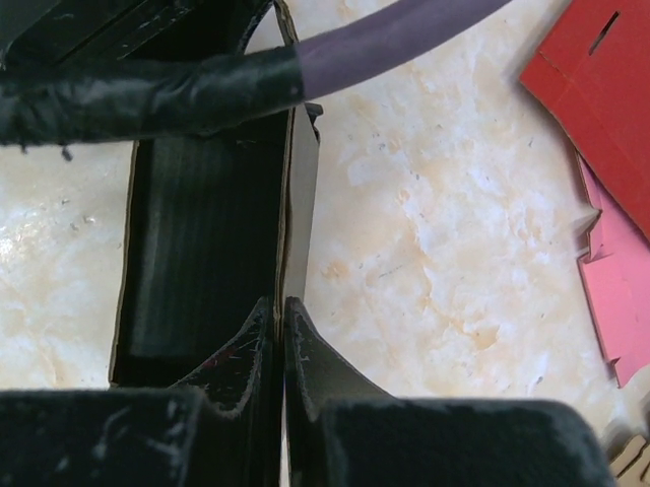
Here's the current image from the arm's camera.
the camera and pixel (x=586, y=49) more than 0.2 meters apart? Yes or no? Yes.
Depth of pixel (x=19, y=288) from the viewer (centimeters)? I'd say 18.6 centimeters.
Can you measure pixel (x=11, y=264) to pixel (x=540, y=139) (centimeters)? Roughly 30.3 centimeters in a straight line.
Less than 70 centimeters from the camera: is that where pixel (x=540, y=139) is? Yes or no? Yes.
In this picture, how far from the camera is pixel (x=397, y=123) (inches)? Looks like 9.8 inches.
